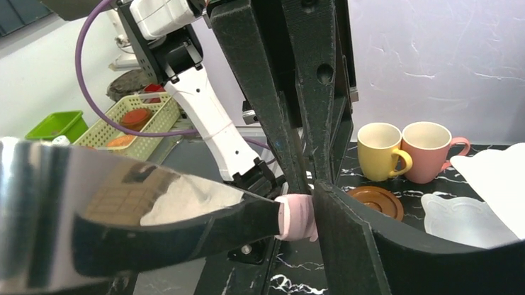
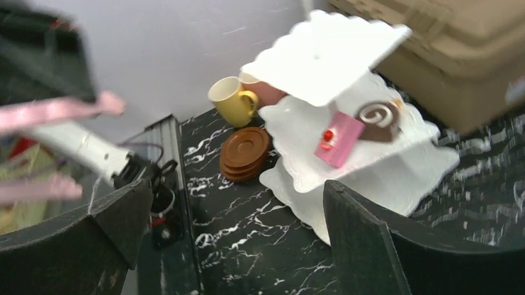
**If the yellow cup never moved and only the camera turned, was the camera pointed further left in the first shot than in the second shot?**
Yes.

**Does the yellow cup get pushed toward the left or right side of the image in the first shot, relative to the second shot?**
Right.

